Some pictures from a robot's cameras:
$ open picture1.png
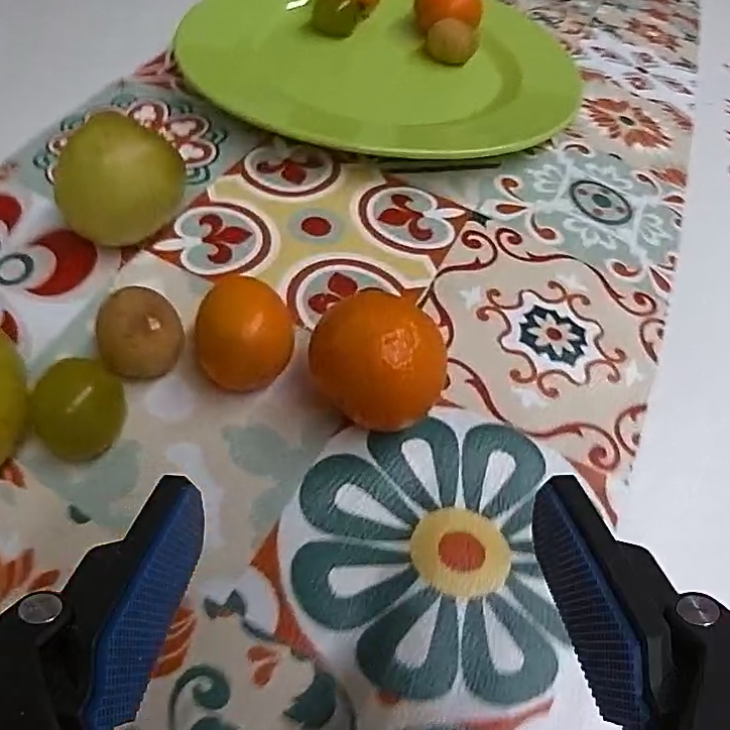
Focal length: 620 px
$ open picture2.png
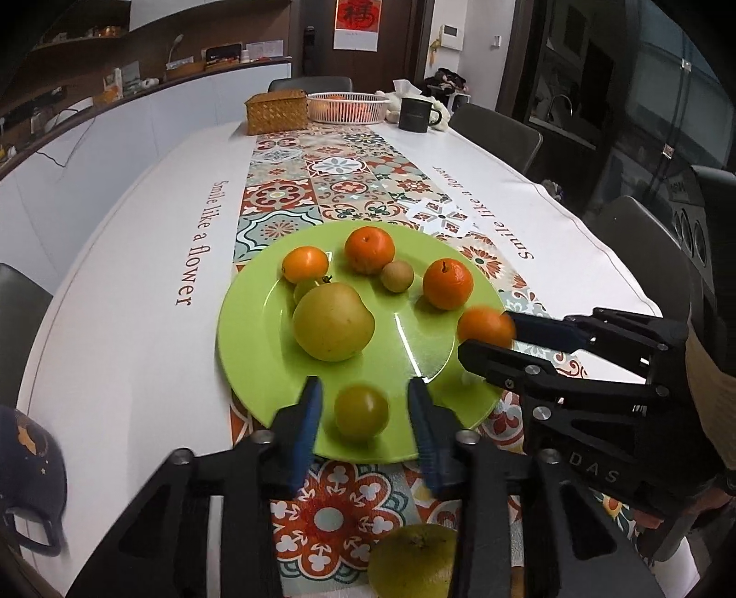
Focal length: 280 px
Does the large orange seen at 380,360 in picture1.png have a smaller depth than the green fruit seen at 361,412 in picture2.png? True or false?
False.

